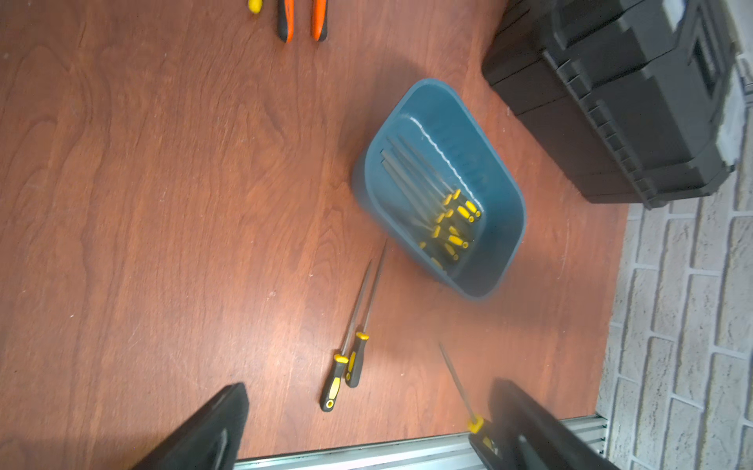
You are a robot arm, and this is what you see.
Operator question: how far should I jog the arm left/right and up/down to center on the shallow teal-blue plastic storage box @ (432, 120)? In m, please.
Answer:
right 0.080, up 0.063
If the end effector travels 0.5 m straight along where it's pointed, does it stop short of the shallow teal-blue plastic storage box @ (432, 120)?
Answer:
Nope.
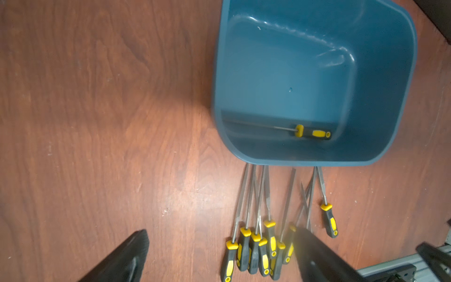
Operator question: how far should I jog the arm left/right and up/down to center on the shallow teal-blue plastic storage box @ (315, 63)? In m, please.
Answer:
right 0.133, up 0.082
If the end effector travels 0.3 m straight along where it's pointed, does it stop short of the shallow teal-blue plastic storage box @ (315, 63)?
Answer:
Nope.
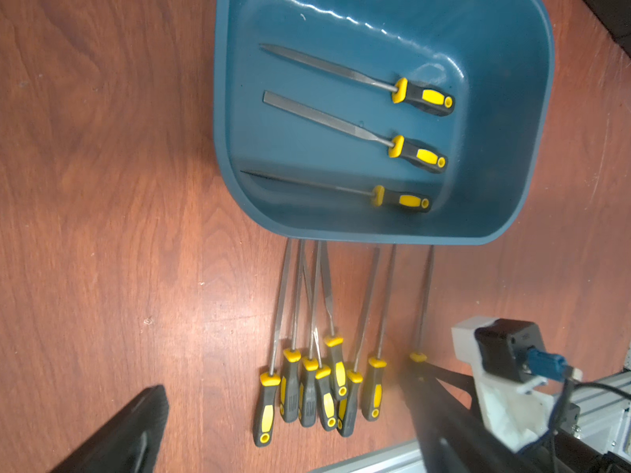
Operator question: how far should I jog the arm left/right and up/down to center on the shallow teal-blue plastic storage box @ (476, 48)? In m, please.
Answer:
right 0.155, up 0.123
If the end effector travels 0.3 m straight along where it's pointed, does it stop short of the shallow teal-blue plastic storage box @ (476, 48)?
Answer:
Nope.
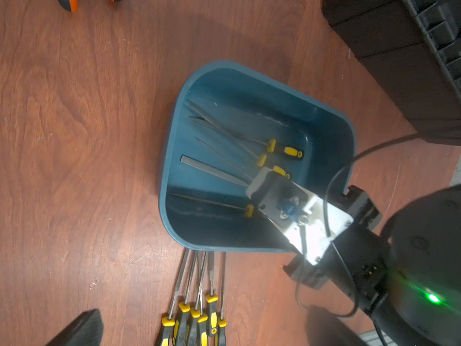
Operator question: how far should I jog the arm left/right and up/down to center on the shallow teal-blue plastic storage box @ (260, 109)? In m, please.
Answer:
right 0.069, up 0.044
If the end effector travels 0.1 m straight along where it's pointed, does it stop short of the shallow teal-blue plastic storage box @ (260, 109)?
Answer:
Yep.
